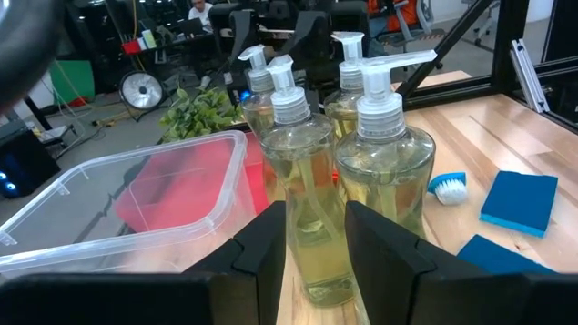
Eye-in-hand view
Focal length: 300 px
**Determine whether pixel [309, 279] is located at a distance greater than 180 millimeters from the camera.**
yes

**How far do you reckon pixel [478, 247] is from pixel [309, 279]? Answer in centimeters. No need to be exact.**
~19 centimeters

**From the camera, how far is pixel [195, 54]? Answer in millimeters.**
~3696 millimeters

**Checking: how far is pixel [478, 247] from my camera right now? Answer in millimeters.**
~310 millimeters

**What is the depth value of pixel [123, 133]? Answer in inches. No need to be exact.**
~139 inches

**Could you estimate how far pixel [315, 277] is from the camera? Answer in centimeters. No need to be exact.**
~27 centimeters

